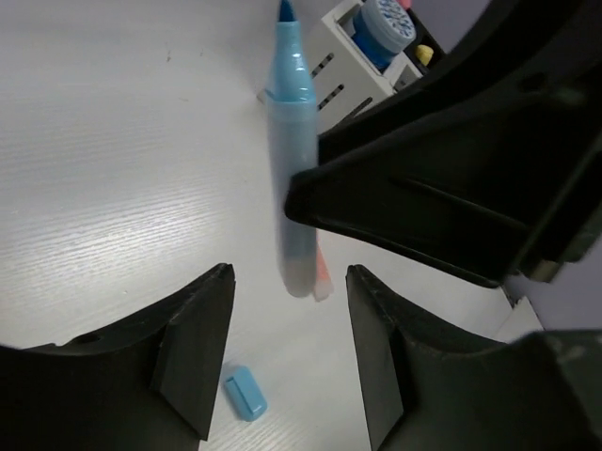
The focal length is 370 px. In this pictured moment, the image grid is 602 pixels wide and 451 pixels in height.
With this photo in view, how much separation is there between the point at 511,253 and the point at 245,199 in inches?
11.82

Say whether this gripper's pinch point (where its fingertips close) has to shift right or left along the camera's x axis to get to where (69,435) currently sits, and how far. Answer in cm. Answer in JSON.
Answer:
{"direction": "left", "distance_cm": 2.8}

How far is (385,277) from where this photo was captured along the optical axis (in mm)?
480

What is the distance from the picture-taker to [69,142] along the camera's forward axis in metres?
0.30

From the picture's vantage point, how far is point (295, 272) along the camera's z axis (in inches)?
5.52

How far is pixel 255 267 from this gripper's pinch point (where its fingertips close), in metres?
0.22

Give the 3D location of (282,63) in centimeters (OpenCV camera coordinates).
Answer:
(-0.6, -4.8, 10.4)

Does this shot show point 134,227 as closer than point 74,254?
No

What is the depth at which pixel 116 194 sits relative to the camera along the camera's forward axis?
30.9 centimetres

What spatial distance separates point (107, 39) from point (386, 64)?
0.937ft

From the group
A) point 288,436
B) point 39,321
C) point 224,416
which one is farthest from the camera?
point 288,436

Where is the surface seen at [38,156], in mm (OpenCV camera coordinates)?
(-206, -58, 283)

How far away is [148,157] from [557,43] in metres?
0.32

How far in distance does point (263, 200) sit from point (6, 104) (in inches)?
9.12

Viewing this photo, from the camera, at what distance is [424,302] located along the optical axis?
0.51 metres

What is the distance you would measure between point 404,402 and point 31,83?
0.37 metres

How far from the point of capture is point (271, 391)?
0.33 meters

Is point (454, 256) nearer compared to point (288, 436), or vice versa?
point (454, 256)

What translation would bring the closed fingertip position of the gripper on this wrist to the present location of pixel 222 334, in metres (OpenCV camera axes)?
(-0.023, 0.020, -0.019)

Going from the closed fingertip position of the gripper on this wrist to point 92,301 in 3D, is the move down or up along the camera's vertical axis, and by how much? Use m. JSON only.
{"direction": "down", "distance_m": 0.036}

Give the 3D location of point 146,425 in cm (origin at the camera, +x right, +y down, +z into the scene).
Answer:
(-3.1, 3.9, 7.2)

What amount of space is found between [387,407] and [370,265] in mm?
397

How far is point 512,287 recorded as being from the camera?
71.0 centimetres

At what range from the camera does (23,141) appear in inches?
11.03

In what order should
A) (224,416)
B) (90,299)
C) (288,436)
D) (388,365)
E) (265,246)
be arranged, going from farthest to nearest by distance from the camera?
1. (265,246)
2. (288,436)
3. (224,416)
4. (90,299)
5. (388,365)

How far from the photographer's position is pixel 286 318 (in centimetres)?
36.9

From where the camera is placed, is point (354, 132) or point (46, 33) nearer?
point (354, 132)
